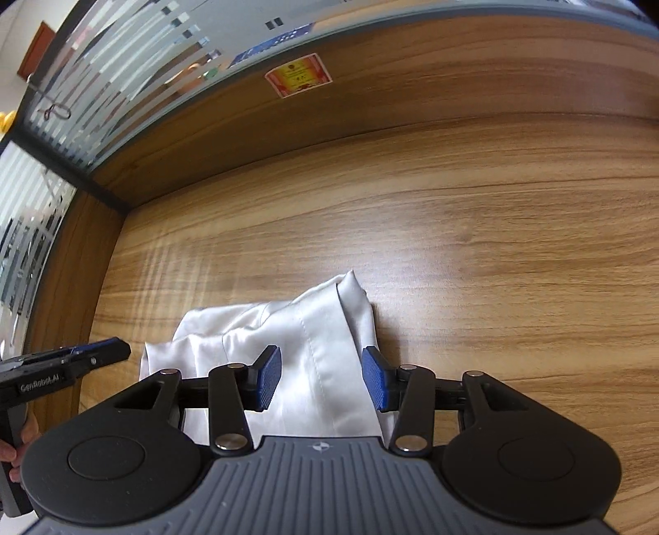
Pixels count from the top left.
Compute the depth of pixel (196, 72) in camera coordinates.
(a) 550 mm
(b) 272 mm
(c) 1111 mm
(b) 272 mm
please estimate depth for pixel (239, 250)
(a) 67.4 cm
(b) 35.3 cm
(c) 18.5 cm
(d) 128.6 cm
(b) 35.3 cm
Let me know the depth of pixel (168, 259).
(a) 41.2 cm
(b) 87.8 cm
(a) 41.2 cm
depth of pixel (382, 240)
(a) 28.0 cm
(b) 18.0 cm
(a) 28.0 cm
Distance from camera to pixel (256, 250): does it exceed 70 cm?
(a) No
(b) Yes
(a) No
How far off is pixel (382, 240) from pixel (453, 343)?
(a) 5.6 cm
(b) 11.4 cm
(b) 11.4 cm
